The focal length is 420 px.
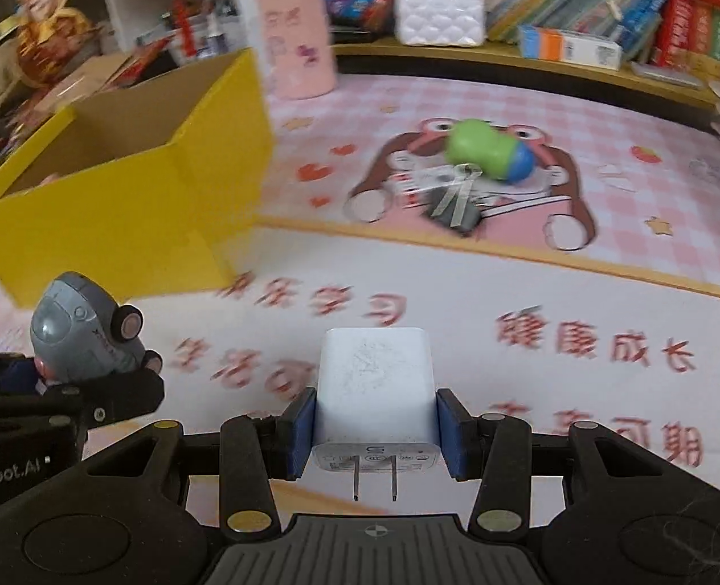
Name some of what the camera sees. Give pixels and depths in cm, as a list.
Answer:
- white handbag (438, 18): 50.2 cm
- small white box (429, 179): 33.9 cm
- pink cup (295, 41): 47.3 cm
- yellow box (121, 203): 23.4 cm
- white plug adapter (373, 388): 13.4 cm
- binder clip (454, 209): 31.2 cm

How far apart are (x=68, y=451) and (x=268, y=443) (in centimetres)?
6.7

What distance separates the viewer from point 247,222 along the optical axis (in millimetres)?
339

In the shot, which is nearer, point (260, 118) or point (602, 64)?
point (260, 118)

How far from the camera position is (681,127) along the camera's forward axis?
429mm

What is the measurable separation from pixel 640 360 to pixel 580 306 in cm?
5.5

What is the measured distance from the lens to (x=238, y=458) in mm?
76

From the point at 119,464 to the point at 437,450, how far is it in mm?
90

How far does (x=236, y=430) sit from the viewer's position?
0.087m

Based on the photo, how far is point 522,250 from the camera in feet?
0.965

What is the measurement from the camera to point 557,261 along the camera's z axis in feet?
0.929

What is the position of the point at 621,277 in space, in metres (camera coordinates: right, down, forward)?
(0.189, -0.011, 0.267)

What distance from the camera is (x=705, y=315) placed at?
0.231 metres

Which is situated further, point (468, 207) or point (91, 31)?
point (91, 31)

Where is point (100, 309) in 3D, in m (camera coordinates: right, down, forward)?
(-0.099, 0.006, 0.140)

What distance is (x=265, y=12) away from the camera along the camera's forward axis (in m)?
0.449

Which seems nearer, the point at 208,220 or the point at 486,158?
the point at 208,220

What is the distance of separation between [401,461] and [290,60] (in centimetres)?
52.1
